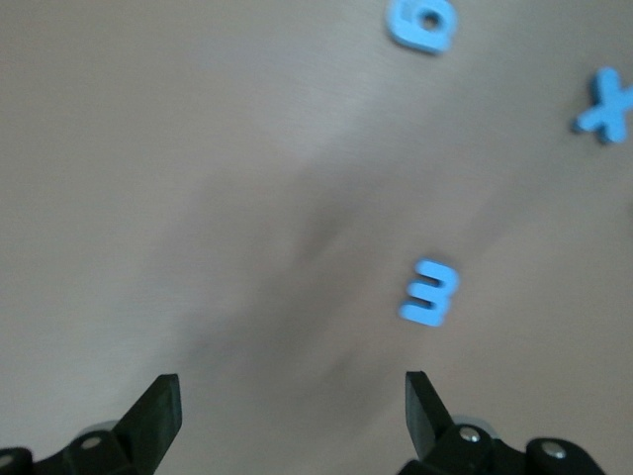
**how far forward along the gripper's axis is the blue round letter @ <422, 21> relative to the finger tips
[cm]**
5.9

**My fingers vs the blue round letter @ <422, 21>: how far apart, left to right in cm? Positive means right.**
+6.7

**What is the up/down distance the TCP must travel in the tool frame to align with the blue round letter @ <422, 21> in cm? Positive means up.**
+17.1

